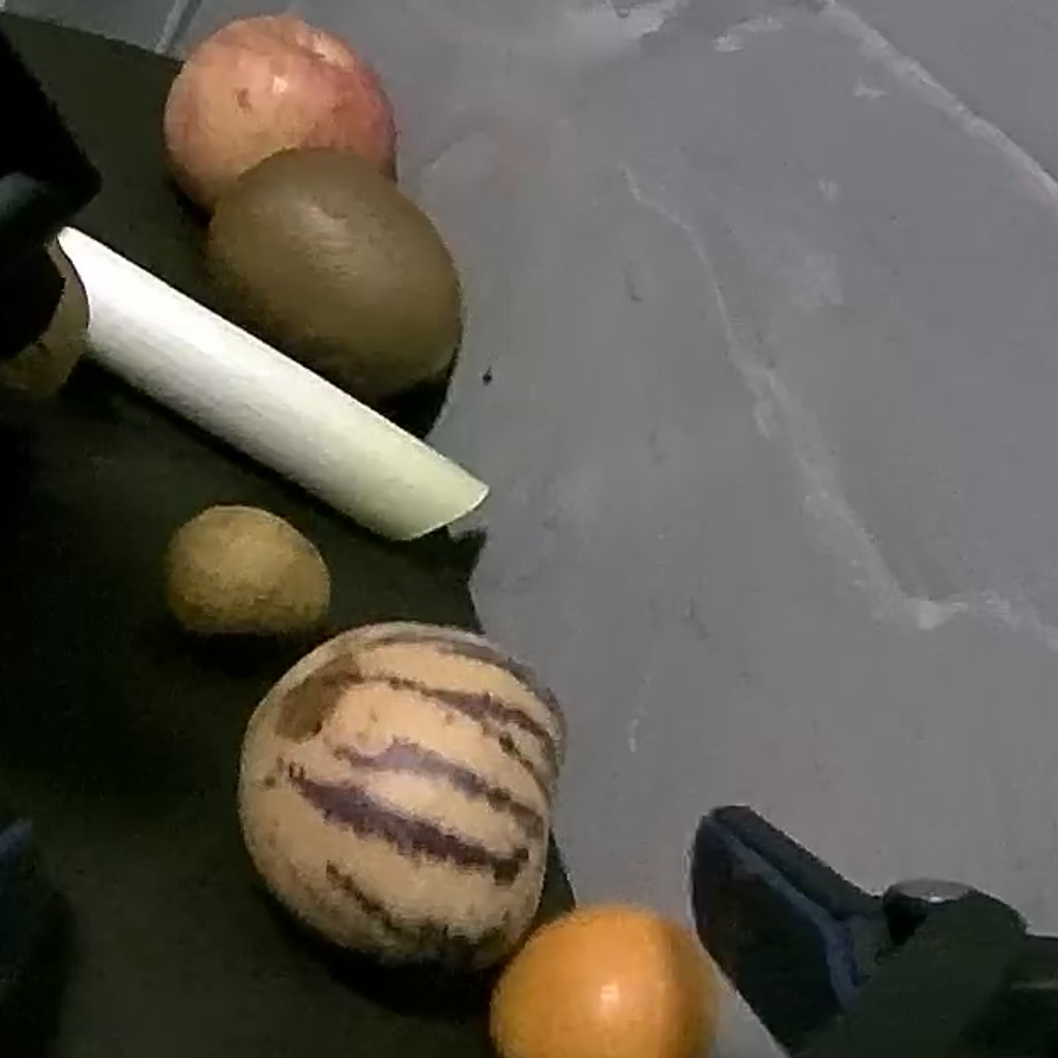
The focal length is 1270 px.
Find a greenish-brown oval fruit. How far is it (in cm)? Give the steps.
Position in the image: (324, 254)
Edges: (234, 183), (449, 361)
Apparent size = √((449 − 234)² + (361 − 183)²) = 279 px
Real size ≈ 6.5 cm
Depth = focal length × real size ÷ apparent size = 1270 × 6.5 ÷ 279 = 29.6 cm
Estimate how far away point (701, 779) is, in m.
0.204
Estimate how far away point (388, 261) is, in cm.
27.7
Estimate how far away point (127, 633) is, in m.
0.222
